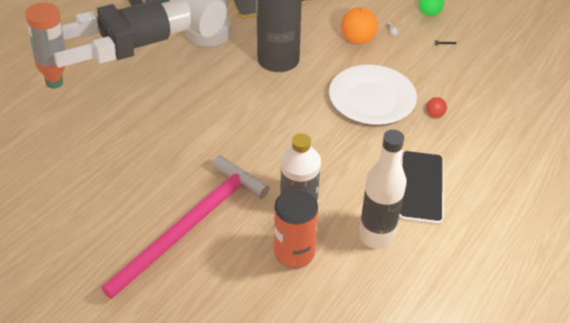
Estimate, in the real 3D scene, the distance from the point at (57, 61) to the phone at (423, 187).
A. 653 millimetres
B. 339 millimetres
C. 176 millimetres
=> A
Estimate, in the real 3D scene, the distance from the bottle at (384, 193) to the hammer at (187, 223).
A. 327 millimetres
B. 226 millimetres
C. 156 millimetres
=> A
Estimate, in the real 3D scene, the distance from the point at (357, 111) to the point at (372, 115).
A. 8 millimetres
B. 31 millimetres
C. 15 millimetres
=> B
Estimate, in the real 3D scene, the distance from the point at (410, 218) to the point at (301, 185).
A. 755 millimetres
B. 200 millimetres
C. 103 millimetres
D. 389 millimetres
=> B
